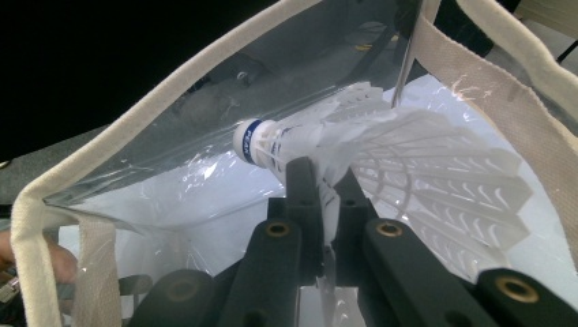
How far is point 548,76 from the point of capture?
0.11 meters

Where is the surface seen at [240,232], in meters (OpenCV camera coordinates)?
(-0.048, 0.069, 0.297)

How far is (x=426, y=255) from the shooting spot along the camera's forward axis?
2.42 inches

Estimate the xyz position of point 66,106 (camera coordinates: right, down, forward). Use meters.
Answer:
(-0.762, -0.192, 1.006)

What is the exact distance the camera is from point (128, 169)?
361mm

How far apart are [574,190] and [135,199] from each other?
14.30 inches

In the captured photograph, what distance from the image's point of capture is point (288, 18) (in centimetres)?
14.8

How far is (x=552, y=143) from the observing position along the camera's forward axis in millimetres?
138

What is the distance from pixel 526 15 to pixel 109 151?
1.74 metres

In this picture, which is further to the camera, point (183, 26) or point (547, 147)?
point (183, 26)

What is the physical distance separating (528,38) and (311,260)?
0.393 ft

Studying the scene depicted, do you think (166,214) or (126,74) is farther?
(126,74)

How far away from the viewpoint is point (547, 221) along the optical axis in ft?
0.92

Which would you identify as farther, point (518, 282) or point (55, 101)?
point (55, 101)

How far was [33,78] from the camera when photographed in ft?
2.90

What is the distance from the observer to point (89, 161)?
111 mm

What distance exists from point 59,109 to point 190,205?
1.00 metres

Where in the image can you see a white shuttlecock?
(382,157)
